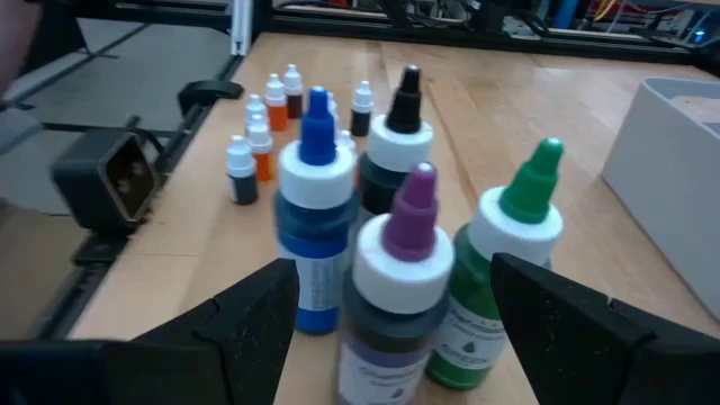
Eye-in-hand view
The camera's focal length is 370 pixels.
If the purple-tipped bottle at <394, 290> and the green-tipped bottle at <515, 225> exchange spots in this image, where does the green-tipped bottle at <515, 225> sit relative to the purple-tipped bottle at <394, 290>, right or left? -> left
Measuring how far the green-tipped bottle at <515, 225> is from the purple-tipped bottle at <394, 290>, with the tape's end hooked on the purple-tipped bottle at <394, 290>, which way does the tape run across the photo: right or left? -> right
